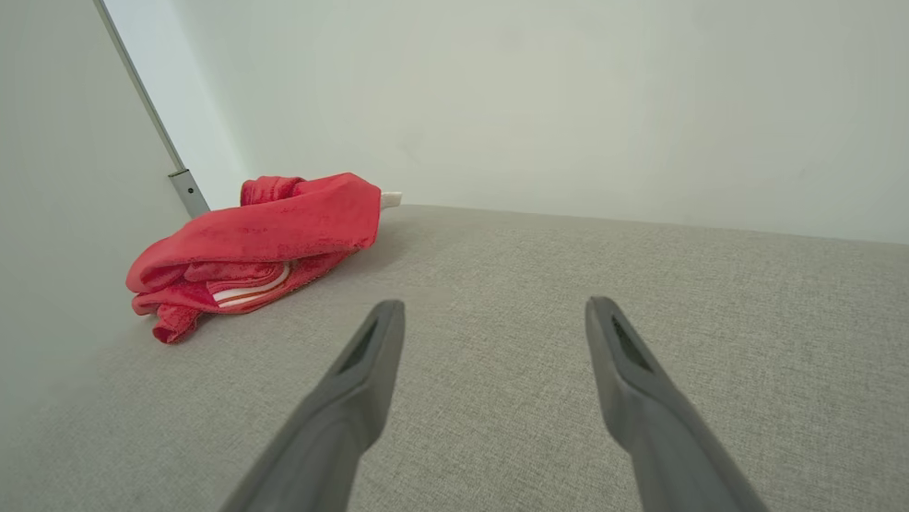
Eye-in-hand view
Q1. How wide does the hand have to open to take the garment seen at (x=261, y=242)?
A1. 0.081 metres or so.

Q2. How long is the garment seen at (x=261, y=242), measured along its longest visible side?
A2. close to 0.241 metres

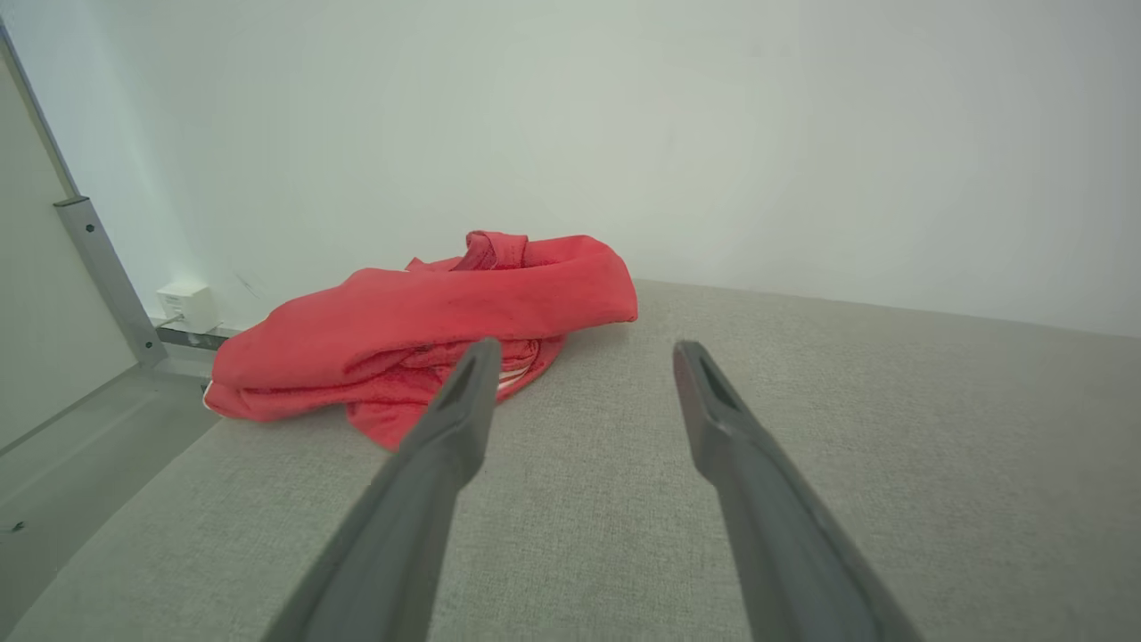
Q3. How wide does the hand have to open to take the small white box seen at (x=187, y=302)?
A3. 0.098 metres or so.

